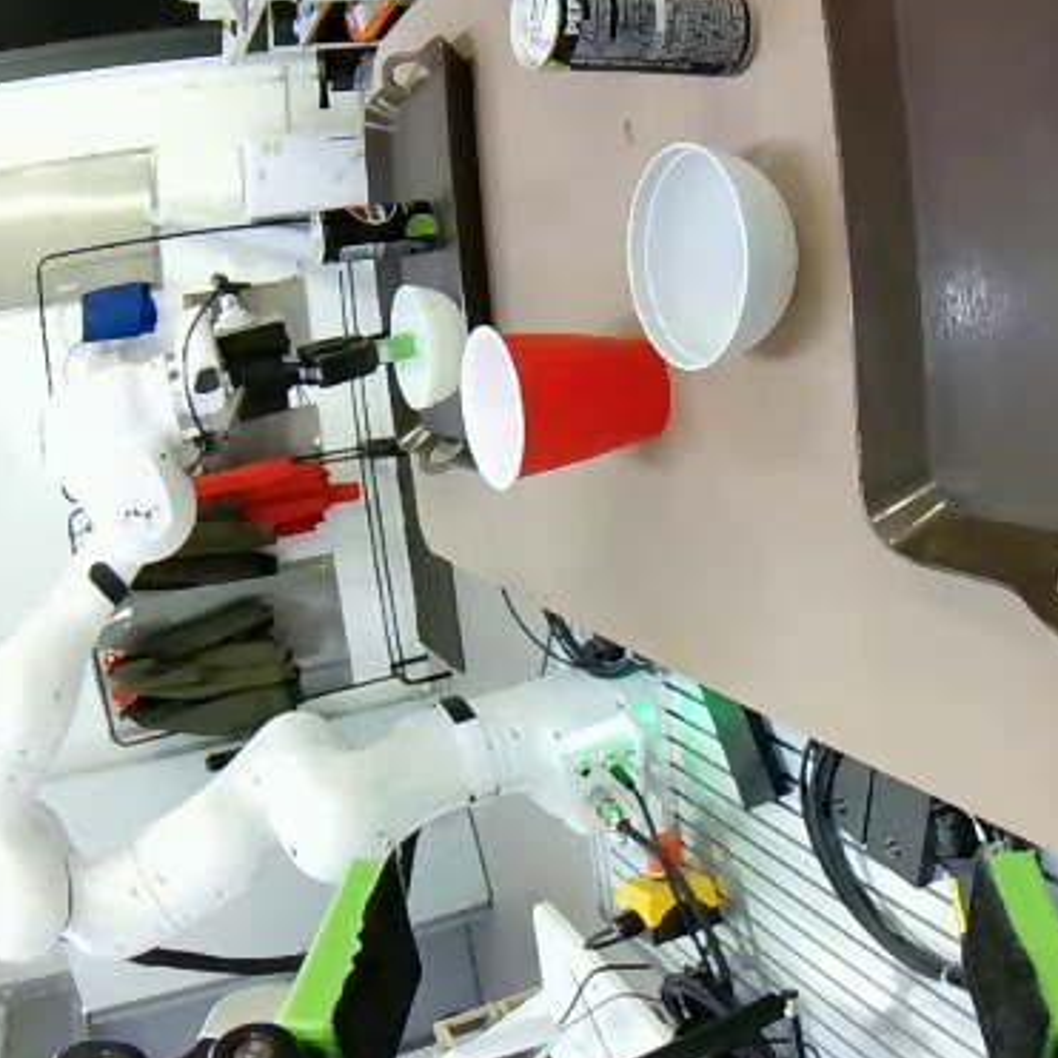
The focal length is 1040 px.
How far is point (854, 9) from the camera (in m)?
0.387
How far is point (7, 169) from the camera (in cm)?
308.2
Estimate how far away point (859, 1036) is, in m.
0.850
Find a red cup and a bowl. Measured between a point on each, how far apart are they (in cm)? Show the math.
Red cup: at (551, 397), depth: about 57.1 cm
Bowl: at (714, 255), depth: about 53.9 cm
Gap in the image plane: about 11.6 cm
Depth gap = 57.1 - 53.9 = 3.2 cm
Distance = sqrt(gap in the image plane^2 + depth gap^2) = sqrt(11.6^2 + 3.2^2) = 12.0 cm
